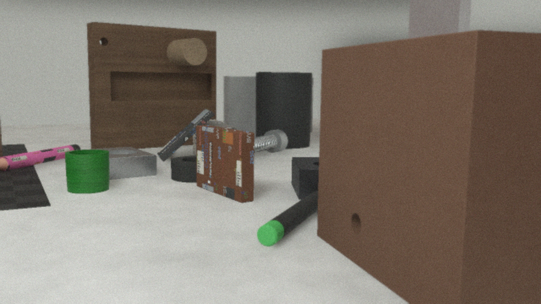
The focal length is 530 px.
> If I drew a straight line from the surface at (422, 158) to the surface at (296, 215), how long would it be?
14.1 centimeters
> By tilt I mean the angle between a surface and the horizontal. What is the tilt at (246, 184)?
90°
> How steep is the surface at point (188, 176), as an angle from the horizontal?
90°
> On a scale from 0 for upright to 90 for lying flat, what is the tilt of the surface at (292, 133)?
1°
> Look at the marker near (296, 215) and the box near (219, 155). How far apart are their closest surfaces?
4.8 centimeters
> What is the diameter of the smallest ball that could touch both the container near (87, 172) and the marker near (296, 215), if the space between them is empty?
18.3 centimeters
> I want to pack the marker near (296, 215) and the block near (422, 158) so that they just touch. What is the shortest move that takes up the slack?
1.5 centimeters
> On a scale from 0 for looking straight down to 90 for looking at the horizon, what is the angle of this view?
82°
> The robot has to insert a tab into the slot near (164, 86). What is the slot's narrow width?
4.1 centimeters
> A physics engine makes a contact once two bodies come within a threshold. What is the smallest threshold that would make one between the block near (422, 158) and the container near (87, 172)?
21.8 centimeters
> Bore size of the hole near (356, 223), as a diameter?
1.2 centimeters
